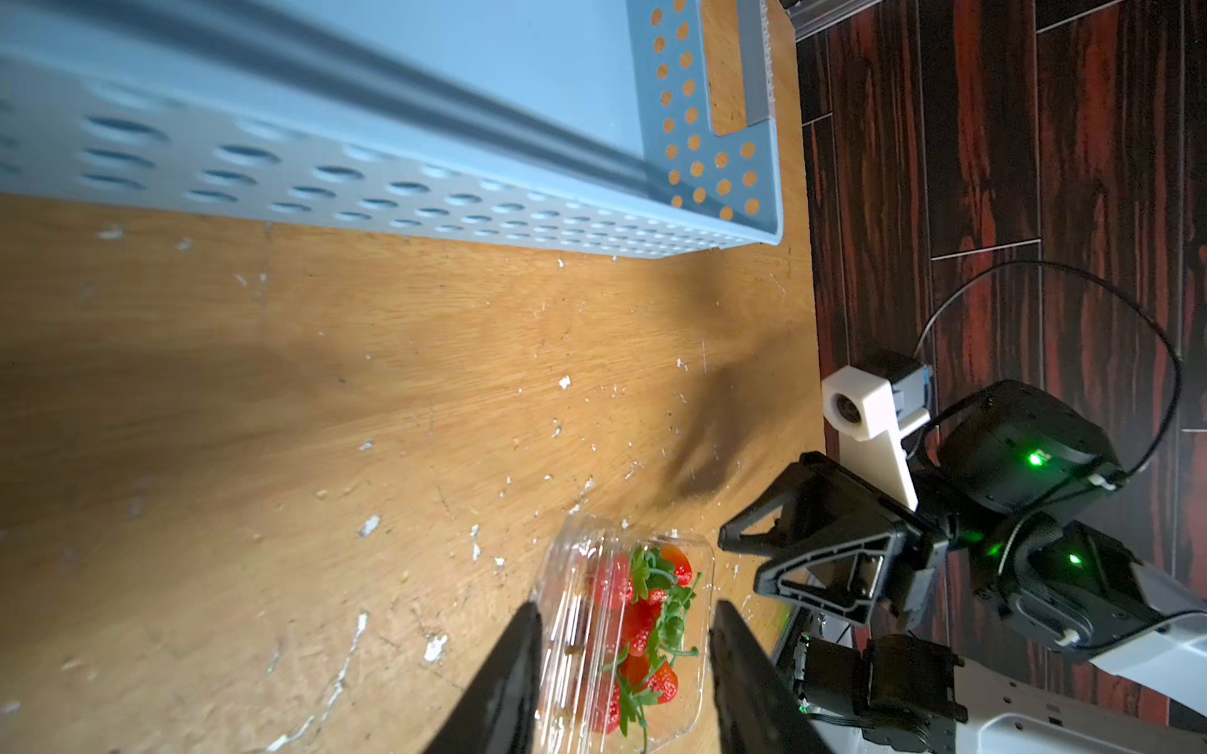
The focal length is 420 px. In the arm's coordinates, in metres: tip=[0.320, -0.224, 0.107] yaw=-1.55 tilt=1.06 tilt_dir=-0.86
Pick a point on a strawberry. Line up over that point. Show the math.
Strawberry: at (672, 553)
Going straight down, the gripper lands at: (612, 617)
Offset right in the picture ≈ 0.168 m
Offset up in the picture ≈ -0.034 m (as if seen from straight overhead; perspective puts the point's pixel above the landing spot)
Picture right, in the arm's axes = (cos(yaw), sin(yaw)) = (cos(-1.55), sin(-1.55)) = (0.021, -1.000)
Picture up, in the arm's axes = (-sin(yaw), cos(yaw)) = (1.000, 0.021)
Move = offset right × picture right + offset up × picture up = 0.168 × (0.021, -1.000) + (-0.034) × (1.000, 0.021) = (-0.030, -0.169) m
Target = tip + move = (0.320, -0.224) + (-0.030, -0.169) = (0.290, -0.393) m
Length of the move = √((-0.030)² + (-0.169)²) = 0.172 m
Already lined up (within 0.02 m)? 0.172 ≥ 0.02, so no
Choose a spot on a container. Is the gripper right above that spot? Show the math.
Container: at (584, 572)
Going straight down, the gripper lands at: (612, 617)
Offset right in the picture ≈ 0.106 m (as if seen from straight overhead; perspective puts the point's pixel left of the landing spot)
Offset up in the picture ≈ -0.032 m (as if seen from straight overhead; perspective puts the point's pixel above the landing spot)
Picture right, in the arm's axes = (cos(yaw), sin(yaw)) = (cos(-1.55), sin(-1.55)) = (0.021, -1.000)
Picture up, in the arm's axes = (-sin(yaw), cos(yaw)) = (1.000, 0.021)
Move = offset right × picture right + offset up × picture up = 0.106 × (0.021, -1.000) + (-0.032) × (1.000, 0.021) = (-0.030, -0.107) m
Target = tip + move = (0.320, -0.224) + (-0.030, -0.107) = (0.290, -0.331) m
Length of the move = √((-0.030)² + (-0.107)²) = 0.111 m
Lined up (within 0.02 m)? 0.111 ≥ 0.02, so no
